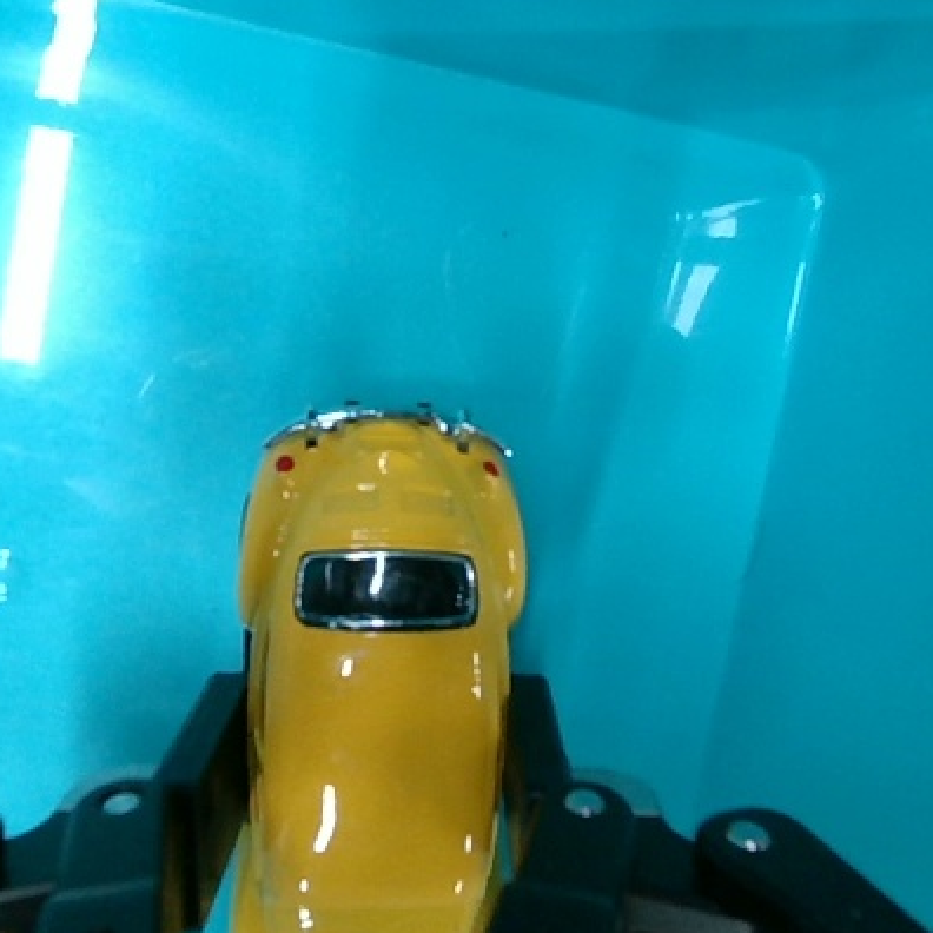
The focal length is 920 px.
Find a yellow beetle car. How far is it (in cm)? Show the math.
Location: (373, 712)
Opposite edges: (249, 673), (510, 677)
Apparent size = √((510 - 249)² + (677 - 673)²) = 261 px
Actual size ≈ 3.9 cm
Depth = focal length × actual size / apparent size = 920 × 3.9 / 261 = 13.7 cm
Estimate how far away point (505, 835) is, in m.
0.144
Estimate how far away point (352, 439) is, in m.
0.147
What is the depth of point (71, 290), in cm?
16.9
